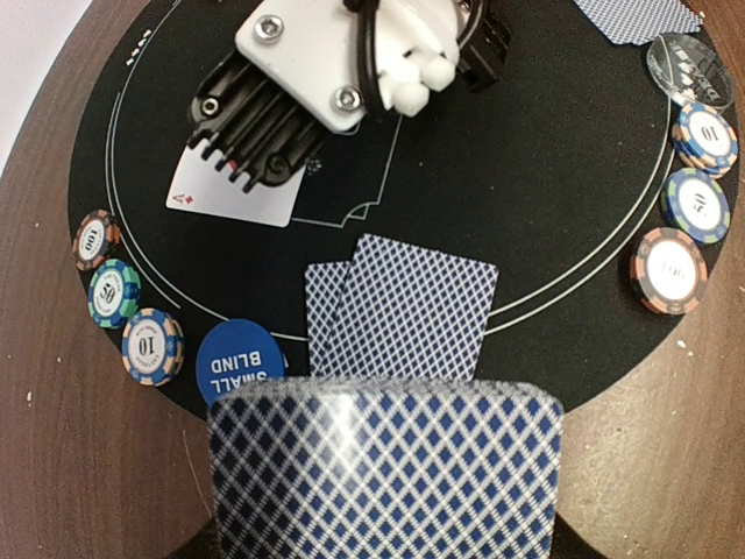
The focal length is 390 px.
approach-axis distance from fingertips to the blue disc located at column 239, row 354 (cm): 8.2
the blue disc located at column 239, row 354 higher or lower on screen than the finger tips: higher
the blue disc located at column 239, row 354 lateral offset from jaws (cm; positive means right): -6.9
